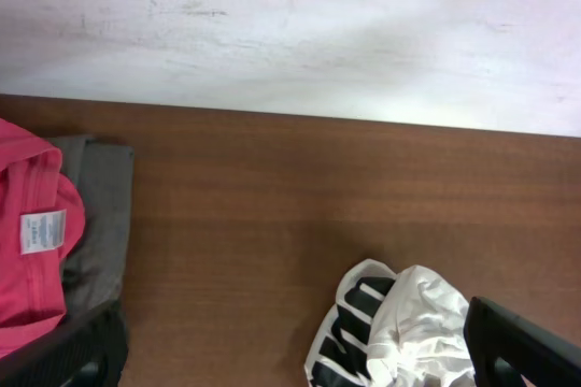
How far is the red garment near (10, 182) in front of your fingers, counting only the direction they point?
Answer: Counting only the direction the gripper points, the red garment near (10, 182) is ahead of the jaw tips by 21.0 cm.
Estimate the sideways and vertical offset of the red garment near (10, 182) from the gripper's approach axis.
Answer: Aligning the claw with the red garment near (10, 182) in the gripper's frame takes 25.7 cm left and 5.4 cm down.
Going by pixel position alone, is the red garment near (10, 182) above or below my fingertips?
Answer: The red garment near (10, 182) appears above the fingertips in the picture.
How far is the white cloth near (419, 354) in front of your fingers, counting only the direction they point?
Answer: Counting only the direction the gripper points, the white cloth near (419, 354) is ahead of the jaw tips by 15.7 cm.
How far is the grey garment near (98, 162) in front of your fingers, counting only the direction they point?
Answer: Counting only the direction the gripper points, the grey garment near (98, 162) is ahead of the jaw tips by 28.9 cm.
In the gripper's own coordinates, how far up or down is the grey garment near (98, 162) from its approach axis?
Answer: The up/down move of the end effector in its own frame that lines it up with the grey garment near (98, 162) is 6.6 cm down.
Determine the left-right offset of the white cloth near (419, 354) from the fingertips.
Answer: Laterally, the white cloth near (419, 354) lies away from the gripper tips by 11.3 cm right.
